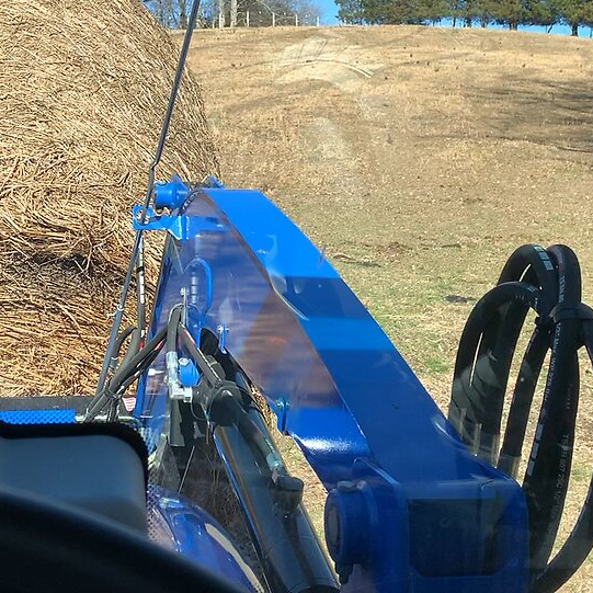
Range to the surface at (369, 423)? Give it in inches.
Approximately 76.8 in

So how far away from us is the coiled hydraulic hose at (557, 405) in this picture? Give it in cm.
Approximately 204.3 cm

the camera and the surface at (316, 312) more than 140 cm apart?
Yes

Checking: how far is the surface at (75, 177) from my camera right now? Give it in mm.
Approximately 4809 mm

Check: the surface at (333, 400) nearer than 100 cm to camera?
No

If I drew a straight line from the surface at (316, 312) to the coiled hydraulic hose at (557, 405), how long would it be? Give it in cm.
Approximately 35.4 cm

